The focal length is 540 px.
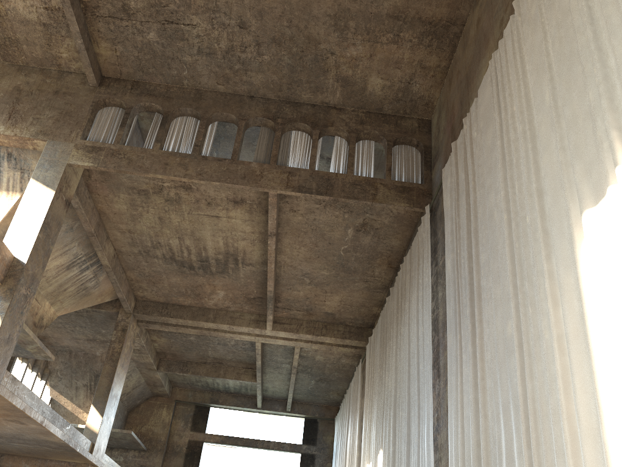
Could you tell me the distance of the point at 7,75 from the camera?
13.2 meters

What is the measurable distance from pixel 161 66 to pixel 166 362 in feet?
44.3

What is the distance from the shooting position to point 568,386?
15.6ft

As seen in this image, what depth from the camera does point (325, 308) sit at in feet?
56.9

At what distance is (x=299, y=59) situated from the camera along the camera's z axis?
12.6 meters

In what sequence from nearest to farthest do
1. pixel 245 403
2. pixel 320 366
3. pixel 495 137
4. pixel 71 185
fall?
pixel 495 137, pixel 71 185, pixel 320 366, pixel 245 403

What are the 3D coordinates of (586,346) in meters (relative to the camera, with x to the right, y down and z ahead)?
(2.40, 0.98, 4.58)

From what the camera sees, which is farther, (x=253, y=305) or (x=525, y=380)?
(x=253, y=305)

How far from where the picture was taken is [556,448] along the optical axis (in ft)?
15.3

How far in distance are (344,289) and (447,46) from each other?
7.26 metres

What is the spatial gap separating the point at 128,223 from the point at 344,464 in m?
11.8

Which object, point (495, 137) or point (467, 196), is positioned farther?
point (467, 196)

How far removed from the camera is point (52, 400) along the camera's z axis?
21774mm

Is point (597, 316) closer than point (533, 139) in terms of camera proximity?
Yes

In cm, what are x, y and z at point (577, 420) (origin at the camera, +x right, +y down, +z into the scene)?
(226, 158, 439)

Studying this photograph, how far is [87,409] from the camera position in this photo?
860 inches

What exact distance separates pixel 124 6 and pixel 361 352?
41.0ft

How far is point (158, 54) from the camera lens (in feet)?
42.1

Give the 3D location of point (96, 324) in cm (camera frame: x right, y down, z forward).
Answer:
(-764, 322, 1882)

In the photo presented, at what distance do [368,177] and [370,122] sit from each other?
1710 mm

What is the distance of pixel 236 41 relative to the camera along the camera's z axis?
40.6ft

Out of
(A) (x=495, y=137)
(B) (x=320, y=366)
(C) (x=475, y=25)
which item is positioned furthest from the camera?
(B) (x=320, y=366)

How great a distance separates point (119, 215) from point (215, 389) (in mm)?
13519
